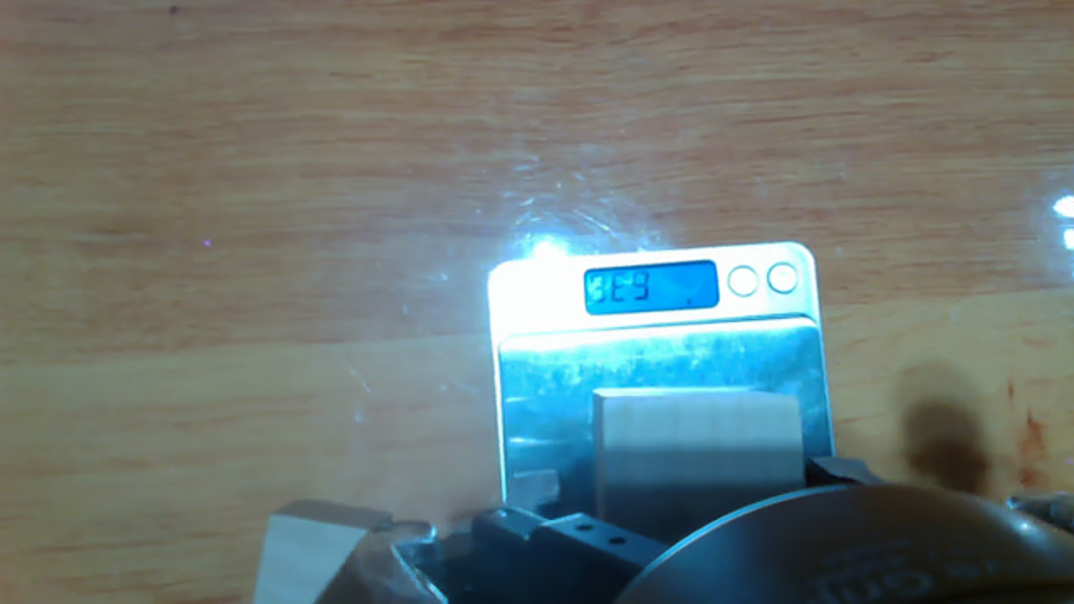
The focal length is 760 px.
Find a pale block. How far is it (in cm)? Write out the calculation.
Location: (698, 438)
Endpoints: (594, 465), (804, 465)
Apparent size = 804 - 594 = 210 px
Real size: about 4.8 cm
Depth = focal length * real size / apparent size = 760 * 4.8 / 210 = 17.4 cm
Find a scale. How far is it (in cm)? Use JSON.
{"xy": [655, 361], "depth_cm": 24.0}
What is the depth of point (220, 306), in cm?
26.0
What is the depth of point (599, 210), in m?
0.260
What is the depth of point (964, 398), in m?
0.251
